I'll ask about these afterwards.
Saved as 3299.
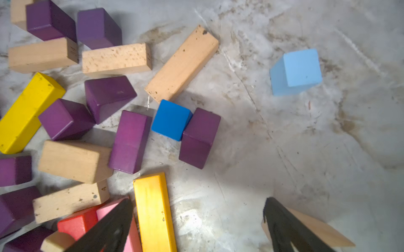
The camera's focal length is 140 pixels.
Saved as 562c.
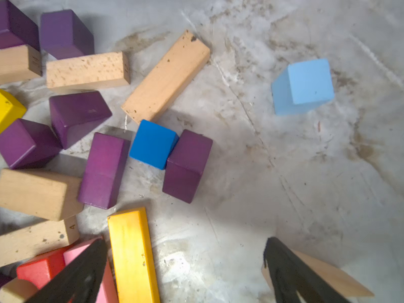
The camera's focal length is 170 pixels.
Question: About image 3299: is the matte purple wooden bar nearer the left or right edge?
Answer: Left

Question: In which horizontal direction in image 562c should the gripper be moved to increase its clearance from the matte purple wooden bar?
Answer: Right

